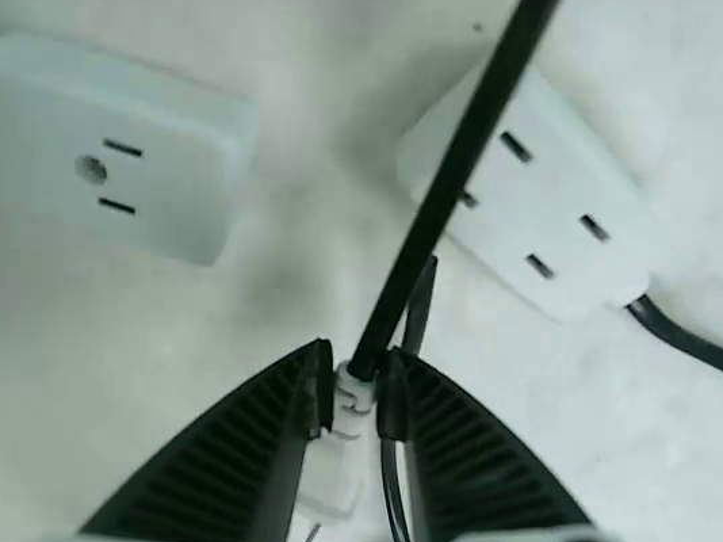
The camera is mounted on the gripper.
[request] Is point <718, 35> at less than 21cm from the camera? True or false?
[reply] True.
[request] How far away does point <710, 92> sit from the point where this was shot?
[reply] 11.6cm.
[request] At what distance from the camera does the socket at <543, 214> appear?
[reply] 11.2cm.
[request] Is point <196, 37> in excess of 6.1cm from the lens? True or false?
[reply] True.
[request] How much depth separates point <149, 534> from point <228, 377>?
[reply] 8.7cm.
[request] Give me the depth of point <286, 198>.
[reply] 13.6cm.
